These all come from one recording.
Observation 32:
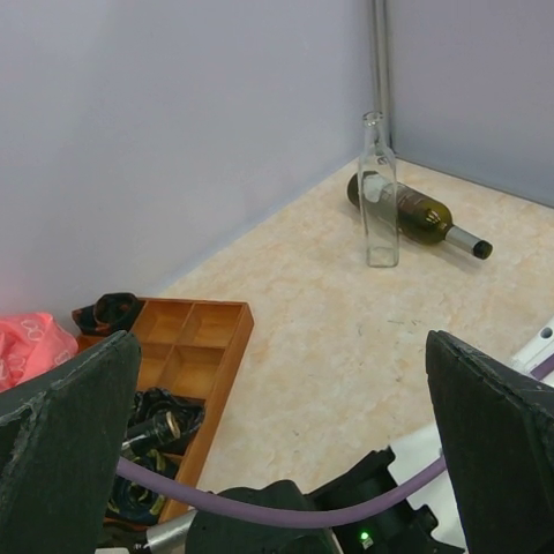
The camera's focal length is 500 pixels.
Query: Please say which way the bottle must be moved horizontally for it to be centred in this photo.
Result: left
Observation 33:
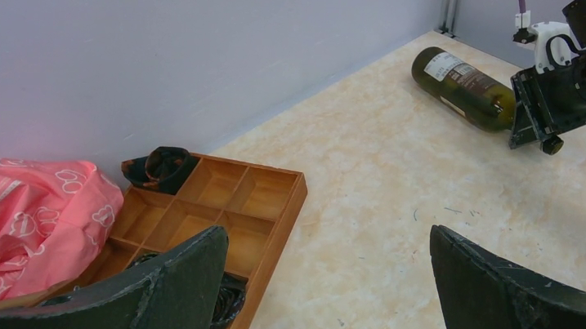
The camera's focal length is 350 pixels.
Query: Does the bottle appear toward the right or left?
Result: right
